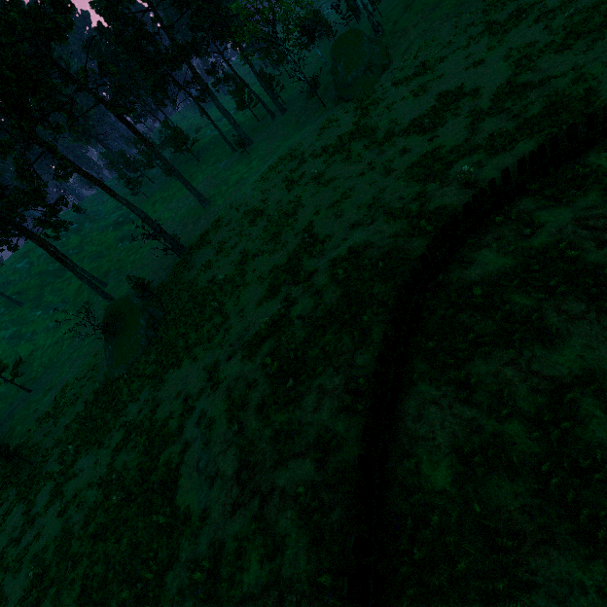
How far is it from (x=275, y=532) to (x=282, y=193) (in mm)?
25897

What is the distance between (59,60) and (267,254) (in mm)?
87899

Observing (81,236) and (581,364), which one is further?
(81,236)

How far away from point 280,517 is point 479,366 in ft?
20.3

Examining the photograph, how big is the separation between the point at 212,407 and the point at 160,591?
5700 mm

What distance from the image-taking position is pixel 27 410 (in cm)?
3221

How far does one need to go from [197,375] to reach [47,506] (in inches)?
466

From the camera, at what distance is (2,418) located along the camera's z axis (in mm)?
35820

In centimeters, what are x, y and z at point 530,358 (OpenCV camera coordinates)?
(575, 138, 793)

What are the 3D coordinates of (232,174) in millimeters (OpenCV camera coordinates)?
(-10621, -19171, 45922)

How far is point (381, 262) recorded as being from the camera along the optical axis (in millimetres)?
11949

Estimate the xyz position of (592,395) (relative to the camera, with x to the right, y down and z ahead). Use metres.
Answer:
(6.67, 2.11, 7.25)

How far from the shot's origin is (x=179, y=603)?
870 centimetres

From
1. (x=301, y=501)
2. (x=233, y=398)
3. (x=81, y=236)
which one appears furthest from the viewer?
(x=81, y=236)

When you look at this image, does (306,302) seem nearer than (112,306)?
Yes

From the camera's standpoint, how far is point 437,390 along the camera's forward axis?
785cm

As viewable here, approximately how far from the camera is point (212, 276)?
2585 cm

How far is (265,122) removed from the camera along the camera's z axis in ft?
180

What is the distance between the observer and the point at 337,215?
63.0ft

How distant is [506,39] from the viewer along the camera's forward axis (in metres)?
19.9

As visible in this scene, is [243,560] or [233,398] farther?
[233,398]

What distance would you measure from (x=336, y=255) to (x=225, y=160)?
48.0m

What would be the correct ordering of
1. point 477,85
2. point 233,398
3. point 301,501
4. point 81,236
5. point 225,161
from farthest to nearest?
point 81,236, point 225,161, point 477,85, point 233,398, point 301,501
